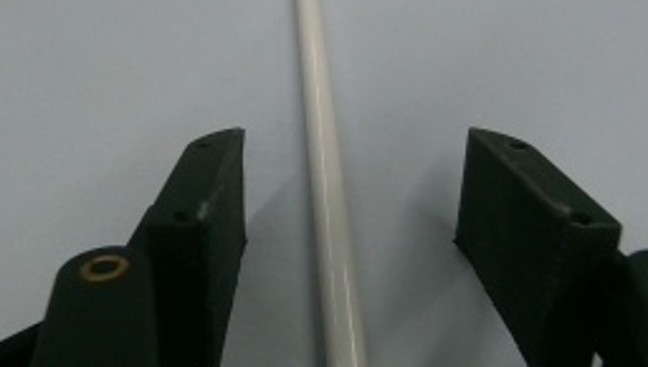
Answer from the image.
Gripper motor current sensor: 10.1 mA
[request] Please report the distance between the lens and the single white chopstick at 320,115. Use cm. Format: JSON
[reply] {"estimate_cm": 12.4}
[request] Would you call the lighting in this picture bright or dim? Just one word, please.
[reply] Dim
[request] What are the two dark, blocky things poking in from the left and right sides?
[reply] The gripper's fingers
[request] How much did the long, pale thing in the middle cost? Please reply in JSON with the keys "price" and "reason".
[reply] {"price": null, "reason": "The photo doesn't show what it cost, so I can't tell."}
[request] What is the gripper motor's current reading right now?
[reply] 10.1 mA
